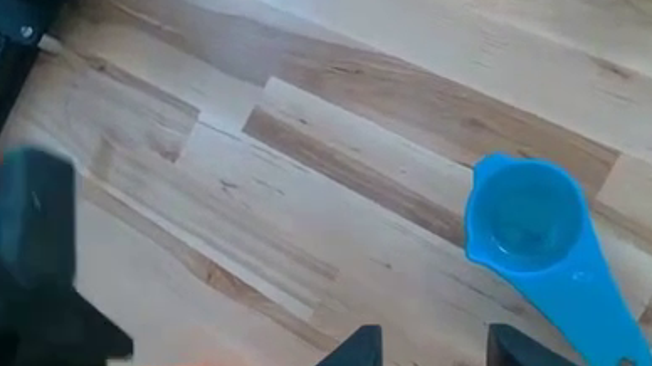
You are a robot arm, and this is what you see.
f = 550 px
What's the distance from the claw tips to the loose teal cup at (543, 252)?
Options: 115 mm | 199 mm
199 mm
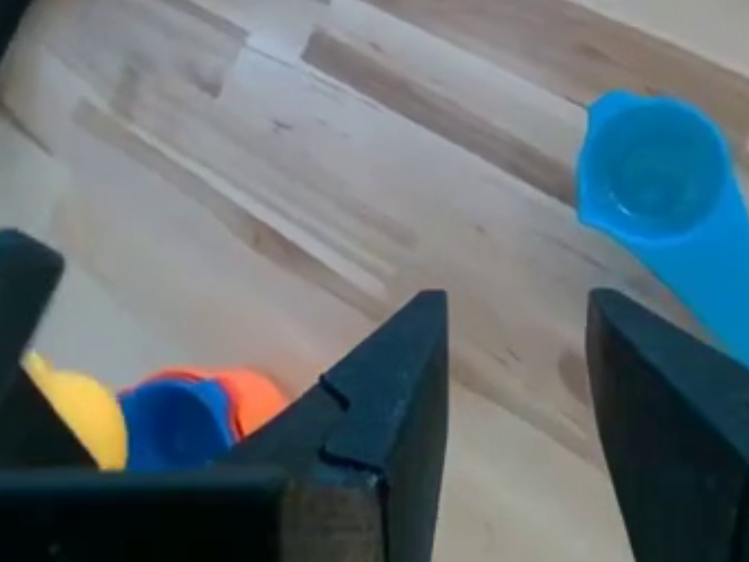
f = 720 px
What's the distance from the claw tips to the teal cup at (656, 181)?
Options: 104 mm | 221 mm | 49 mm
221 mm
